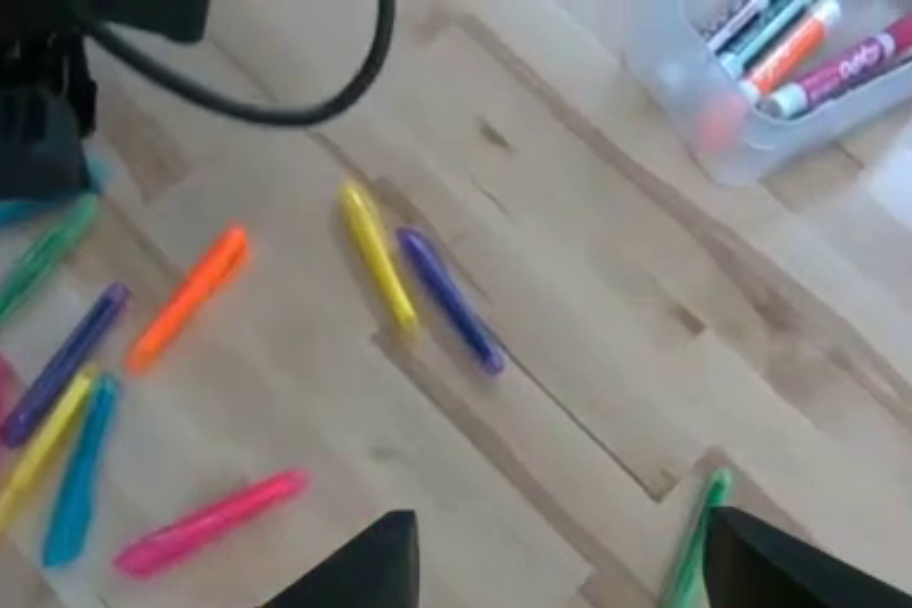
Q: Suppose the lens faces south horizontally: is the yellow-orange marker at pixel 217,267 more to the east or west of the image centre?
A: East.
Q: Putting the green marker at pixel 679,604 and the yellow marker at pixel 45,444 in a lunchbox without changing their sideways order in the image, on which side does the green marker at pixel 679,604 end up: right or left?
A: Right.
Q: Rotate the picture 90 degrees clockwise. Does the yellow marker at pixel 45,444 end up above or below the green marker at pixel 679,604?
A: Above.
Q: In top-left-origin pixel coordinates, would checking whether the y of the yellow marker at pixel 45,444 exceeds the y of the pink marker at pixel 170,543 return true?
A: No.
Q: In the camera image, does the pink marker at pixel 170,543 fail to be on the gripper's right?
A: Yes.
